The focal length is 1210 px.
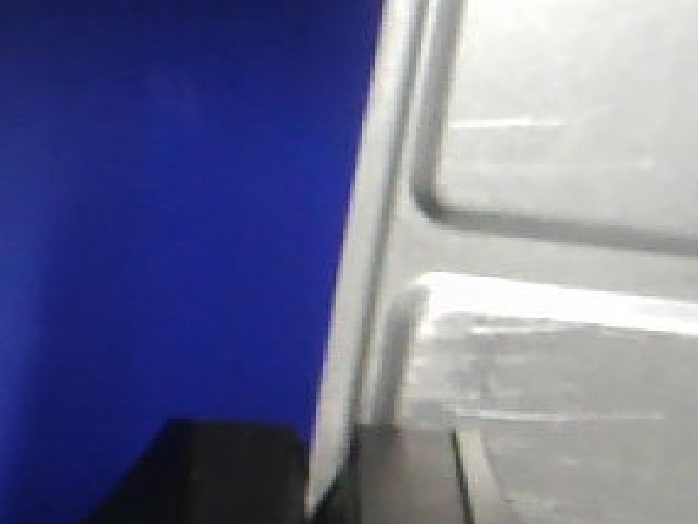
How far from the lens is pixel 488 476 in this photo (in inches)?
4.26

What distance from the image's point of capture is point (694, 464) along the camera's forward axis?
138 millimetres

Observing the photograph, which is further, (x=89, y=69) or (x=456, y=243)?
(x=89, y=69)

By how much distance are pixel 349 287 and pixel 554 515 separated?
3.7 centimetres

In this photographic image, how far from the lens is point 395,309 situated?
0.126 metres

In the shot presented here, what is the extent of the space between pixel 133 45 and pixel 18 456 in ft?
0.492

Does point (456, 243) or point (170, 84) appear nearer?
point (456, 243)

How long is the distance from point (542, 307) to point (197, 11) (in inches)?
11.99

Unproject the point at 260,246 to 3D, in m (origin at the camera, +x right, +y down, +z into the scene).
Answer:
(-0.027, -0.005, 0.368)

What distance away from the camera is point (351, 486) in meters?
0.107

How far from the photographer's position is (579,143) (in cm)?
13.1

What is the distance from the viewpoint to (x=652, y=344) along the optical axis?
0.441 feet

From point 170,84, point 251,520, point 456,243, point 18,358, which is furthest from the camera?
point 170,84

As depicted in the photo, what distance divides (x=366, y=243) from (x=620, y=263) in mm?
30

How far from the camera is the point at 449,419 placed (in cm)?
12.6

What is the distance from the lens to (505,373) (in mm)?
130

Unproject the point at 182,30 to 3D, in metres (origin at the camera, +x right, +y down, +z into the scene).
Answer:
(-0.057, -0.079, 0.408)

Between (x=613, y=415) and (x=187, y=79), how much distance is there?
28.7 centimetres

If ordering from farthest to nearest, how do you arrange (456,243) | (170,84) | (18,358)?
(170,84)
(18,358)
(456,243)

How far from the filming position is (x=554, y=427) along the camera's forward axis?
133mm

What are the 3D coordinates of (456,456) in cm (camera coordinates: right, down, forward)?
(1.0, 1.8, 11.2)

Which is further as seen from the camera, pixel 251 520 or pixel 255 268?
pixel 255 268

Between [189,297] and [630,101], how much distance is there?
9.34 inches
